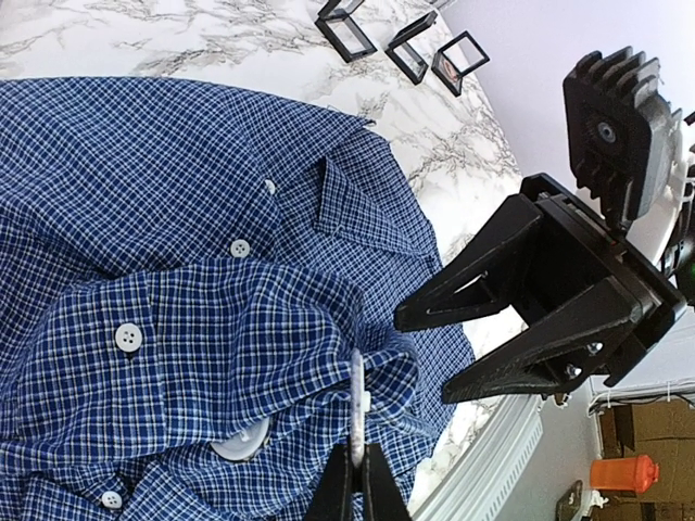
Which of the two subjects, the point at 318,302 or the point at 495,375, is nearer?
the point at 495,375

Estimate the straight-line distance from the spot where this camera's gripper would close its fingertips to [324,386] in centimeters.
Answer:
4.9

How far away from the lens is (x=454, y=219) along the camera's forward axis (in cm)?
45.7

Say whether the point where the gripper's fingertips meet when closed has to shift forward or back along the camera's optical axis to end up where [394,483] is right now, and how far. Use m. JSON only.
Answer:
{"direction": "back", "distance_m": 0.022}

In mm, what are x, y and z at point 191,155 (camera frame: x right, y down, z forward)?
(-111, -76, 225)

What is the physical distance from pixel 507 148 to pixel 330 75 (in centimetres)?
45.3

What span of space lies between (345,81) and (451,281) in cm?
32.4

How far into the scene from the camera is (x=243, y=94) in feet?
0.844

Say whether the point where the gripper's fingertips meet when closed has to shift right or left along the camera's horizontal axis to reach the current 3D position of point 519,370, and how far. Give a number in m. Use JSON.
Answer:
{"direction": "right", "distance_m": 0.068}

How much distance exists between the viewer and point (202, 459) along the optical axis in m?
0.155

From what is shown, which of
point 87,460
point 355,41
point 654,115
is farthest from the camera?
point 355,41

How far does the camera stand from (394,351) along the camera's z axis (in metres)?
0.146

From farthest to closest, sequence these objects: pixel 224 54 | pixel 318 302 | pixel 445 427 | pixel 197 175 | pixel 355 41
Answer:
pixel 355 41, pixel 445 427, pixel 224 54, pixel 197 175, pixel 318 302

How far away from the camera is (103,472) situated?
0.152 meters

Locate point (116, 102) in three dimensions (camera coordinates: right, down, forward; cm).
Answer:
(-16.4, -11.4, 19.9)

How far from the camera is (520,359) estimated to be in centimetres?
12.0

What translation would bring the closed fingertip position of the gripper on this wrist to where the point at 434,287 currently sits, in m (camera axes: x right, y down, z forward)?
(0.032, -0.045, 0.057)

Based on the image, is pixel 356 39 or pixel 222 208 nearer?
pixel 222 208

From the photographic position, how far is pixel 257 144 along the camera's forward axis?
0.272m

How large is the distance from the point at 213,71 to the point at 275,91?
0.064 meters

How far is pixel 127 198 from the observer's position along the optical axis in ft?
0.629

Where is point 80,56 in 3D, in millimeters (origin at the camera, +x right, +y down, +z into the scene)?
(-210, -161, 194)

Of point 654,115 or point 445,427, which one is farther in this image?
point 445,427

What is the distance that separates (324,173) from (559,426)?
604mm

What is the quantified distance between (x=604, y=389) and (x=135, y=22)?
1.060 meters

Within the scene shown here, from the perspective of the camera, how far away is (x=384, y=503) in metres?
0.063

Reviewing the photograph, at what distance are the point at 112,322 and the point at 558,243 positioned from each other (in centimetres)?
20.5
